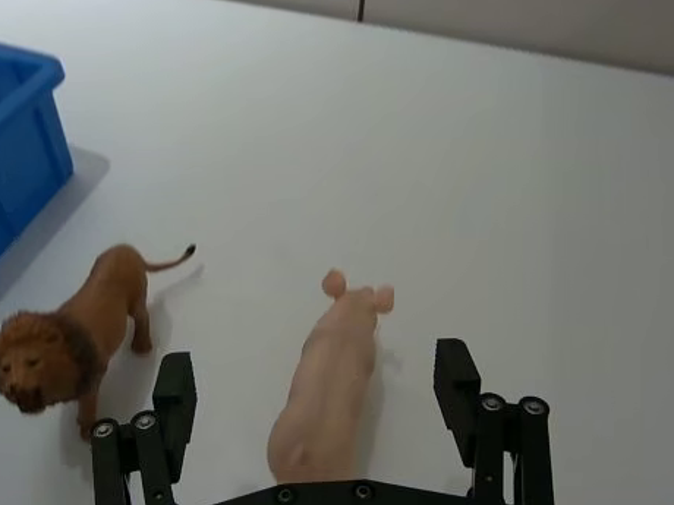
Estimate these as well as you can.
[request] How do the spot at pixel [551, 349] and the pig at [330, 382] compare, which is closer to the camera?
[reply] pig at [330, 382]
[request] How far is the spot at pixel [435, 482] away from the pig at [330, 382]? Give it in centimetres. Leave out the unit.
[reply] 6.4
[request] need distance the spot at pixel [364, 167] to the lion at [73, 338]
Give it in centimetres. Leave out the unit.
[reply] 21.5
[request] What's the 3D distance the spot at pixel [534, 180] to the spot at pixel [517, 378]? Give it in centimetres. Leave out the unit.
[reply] 14.4
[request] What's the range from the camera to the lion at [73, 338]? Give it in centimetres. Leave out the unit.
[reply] 19.4
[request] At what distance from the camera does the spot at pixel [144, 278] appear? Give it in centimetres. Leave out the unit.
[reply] 24.4
